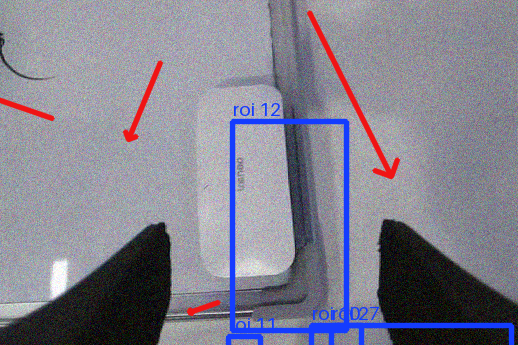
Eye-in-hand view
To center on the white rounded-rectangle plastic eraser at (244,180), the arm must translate left.
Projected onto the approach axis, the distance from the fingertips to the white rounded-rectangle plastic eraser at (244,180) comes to 14.6 centimetres.
